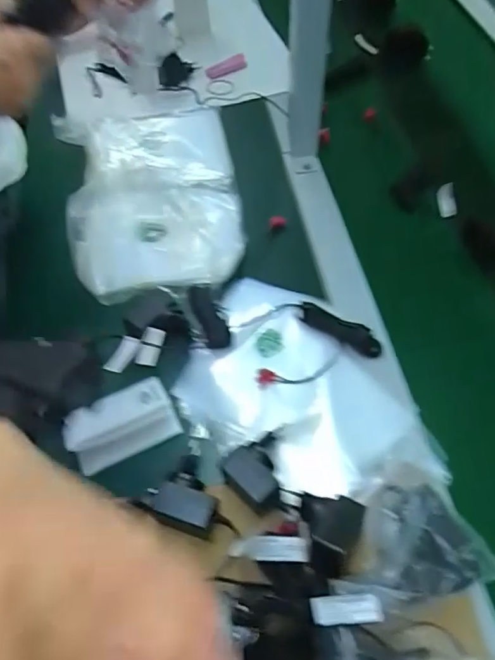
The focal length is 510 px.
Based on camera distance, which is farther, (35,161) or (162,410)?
(35,161)

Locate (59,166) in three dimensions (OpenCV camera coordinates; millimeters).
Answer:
(-273, -237, 735)

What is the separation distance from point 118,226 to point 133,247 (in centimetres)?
3.6

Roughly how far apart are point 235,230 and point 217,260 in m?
0.050

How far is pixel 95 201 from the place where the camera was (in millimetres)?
665

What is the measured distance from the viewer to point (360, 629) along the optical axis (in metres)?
0.372

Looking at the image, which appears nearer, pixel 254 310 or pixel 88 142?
pixel 254 310

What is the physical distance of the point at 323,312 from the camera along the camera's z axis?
585 mm

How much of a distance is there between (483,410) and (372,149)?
15.66 inches

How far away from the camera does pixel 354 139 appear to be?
733 millimetres

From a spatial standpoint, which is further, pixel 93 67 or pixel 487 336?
pixel 93 67

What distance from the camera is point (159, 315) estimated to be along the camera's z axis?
56.8 centimetres

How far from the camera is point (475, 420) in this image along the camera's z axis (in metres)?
0.704

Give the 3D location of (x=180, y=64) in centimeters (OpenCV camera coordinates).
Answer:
(-11.7, -46.1, 88.3)

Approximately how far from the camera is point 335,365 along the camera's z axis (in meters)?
0.553

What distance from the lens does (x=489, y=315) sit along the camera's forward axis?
670 millimetres

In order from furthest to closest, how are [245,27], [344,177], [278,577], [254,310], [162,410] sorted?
[245,27] → [344,177] → [254,310] → [162,410] → [278,577]

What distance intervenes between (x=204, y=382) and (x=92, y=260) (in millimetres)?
215

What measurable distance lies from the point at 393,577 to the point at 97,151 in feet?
2.084

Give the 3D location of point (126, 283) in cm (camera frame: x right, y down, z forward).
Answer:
(-14.8, -5.7, 61.9)

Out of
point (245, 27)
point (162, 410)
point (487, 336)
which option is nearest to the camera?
point (162, 410)

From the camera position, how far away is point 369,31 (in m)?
1.002

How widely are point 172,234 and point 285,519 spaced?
1.251 ft
